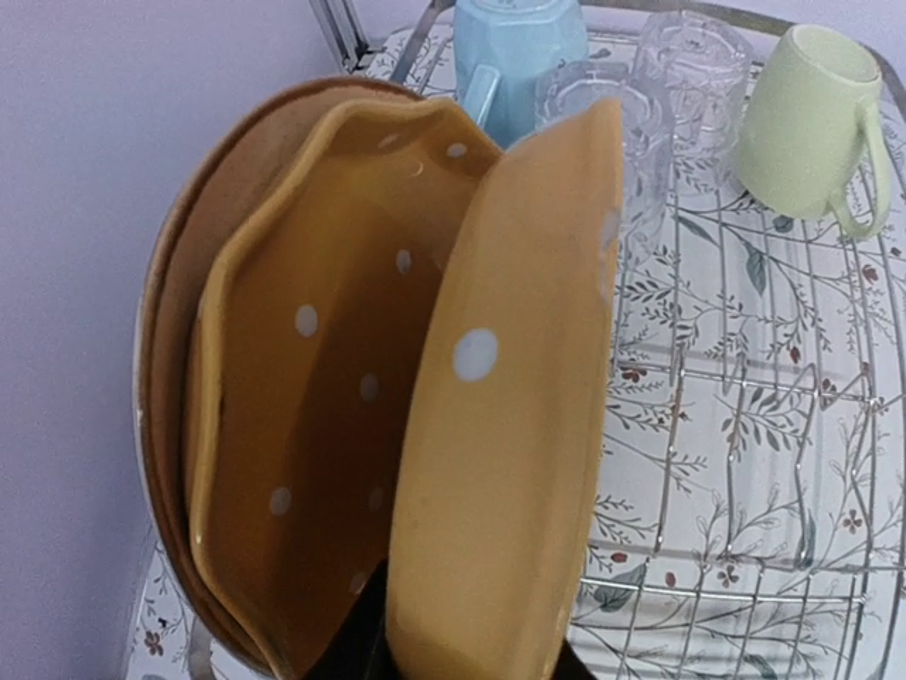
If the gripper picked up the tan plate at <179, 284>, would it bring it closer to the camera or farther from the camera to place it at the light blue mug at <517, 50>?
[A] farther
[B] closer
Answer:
[A] farther
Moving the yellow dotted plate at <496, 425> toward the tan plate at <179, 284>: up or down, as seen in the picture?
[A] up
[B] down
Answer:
[A] up
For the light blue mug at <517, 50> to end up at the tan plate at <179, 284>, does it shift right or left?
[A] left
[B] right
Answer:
[A] left
